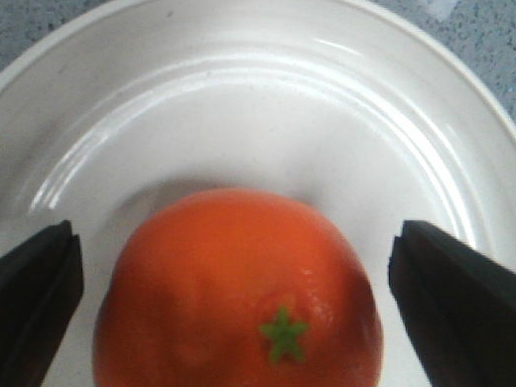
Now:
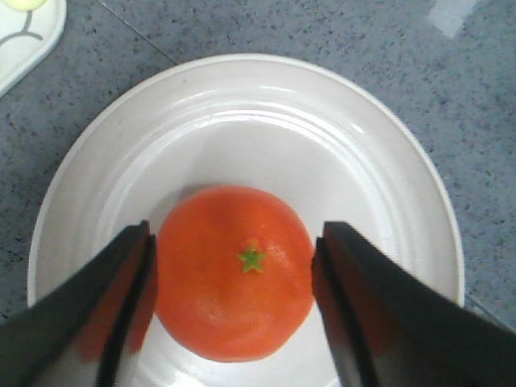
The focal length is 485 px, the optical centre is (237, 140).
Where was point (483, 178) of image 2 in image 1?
out of view
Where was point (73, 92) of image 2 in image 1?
out of view
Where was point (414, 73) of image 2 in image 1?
[494, 35]
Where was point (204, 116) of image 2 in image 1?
[199, 74]
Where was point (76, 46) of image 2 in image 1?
out of view
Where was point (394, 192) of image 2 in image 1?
[470, 203]
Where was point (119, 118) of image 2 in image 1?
[59, 65]
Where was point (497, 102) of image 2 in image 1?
out of view
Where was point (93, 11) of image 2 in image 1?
out of view
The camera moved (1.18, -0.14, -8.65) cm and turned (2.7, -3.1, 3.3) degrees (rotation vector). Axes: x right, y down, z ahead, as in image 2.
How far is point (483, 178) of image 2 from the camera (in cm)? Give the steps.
In image 1: out of view, so can't triangulate
Depth ≈ 28.0 cm
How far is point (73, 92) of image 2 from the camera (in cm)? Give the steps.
In image 1: out of view, so can't triangulate
Depth ≈ 24.6 cm
